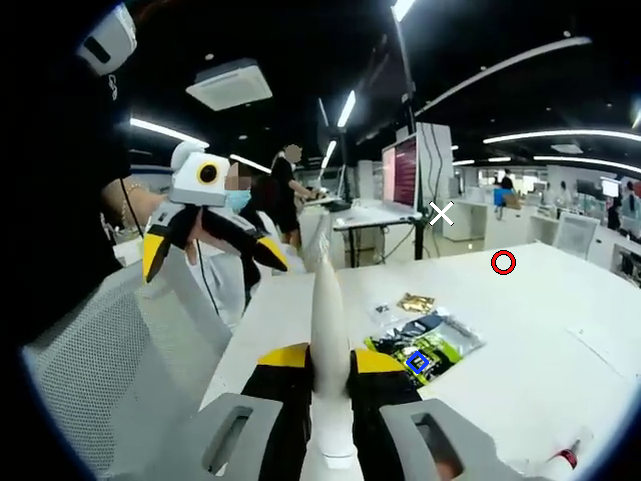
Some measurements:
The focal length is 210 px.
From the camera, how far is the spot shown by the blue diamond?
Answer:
233 millimetres
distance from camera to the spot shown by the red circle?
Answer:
511 millimetres
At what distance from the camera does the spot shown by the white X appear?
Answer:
3662 millimetres
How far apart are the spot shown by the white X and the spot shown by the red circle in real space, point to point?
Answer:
3593 millimetres
